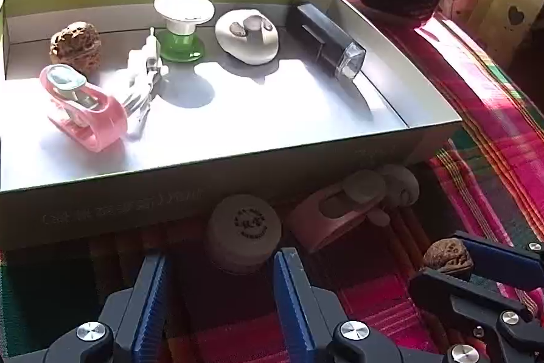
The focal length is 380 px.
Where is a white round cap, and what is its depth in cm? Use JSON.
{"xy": [245, 229], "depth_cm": 13.4}
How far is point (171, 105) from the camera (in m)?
0.193
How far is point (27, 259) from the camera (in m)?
0.126
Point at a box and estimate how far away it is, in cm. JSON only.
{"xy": [159, 189], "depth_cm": 12.7}
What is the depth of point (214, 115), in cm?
19.4
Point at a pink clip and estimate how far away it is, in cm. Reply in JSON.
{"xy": [334, 211], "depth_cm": 14.7}
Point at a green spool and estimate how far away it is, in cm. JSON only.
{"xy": [184, 24], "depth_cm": 19.6}
